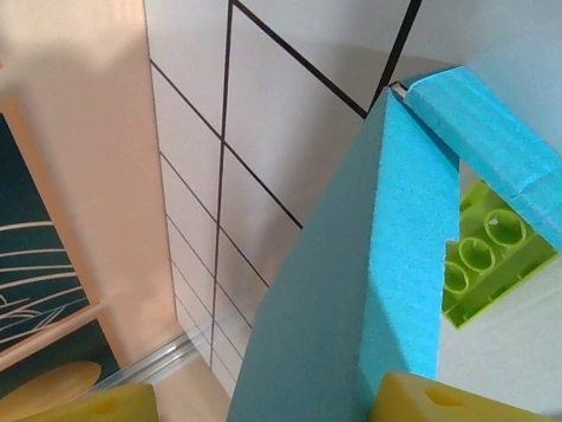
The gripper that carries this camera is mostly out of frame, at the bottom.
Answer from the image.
> hmm, the brick at [487, 253]... left of my hand or right?
Right
> how far ahead along the gripper direction is the brick at [487, 253]
(in cm) Round it. Say it as you would aloud.
Seven centimetres
